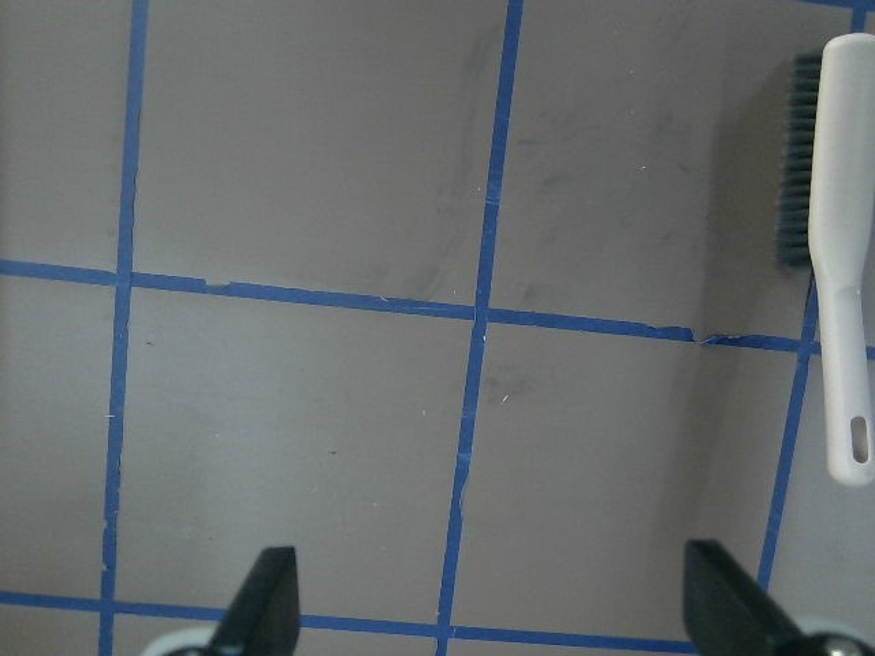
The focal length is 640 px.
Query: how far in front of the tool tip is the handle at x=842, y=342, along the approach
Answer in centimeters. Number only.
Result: 23.5
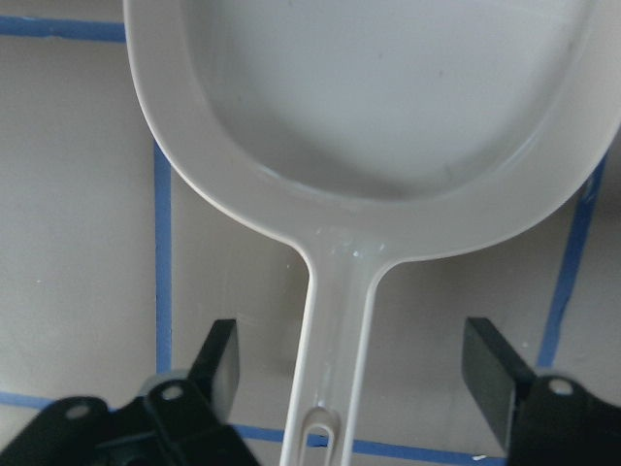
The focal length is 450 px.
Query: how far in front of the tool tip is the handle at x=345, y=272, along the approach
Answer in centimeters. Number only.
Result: 6.0
